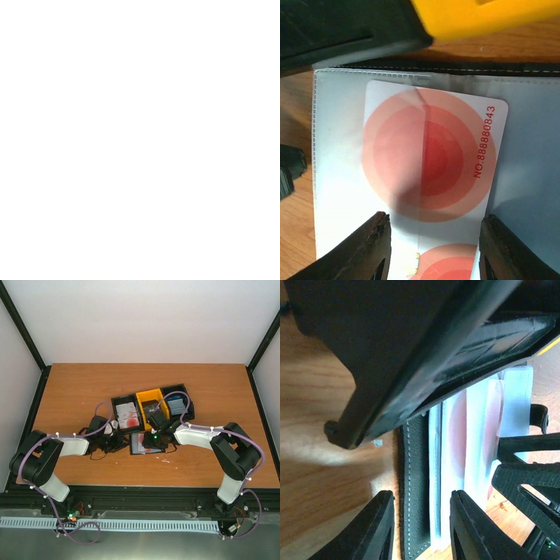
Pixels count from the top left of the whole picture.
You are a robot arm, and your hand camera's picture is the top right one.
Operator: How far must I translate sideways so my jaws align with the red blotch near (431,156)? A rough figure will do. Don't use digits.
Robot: Three millimetres to the left.
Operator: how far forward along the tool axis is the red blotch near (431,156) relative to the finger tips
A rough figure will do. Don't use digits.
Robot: Eleven millimetres.
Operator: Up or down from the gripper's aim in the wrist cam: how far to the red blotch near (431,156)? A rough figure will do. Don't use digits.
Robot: Twenty-five millimetres up.
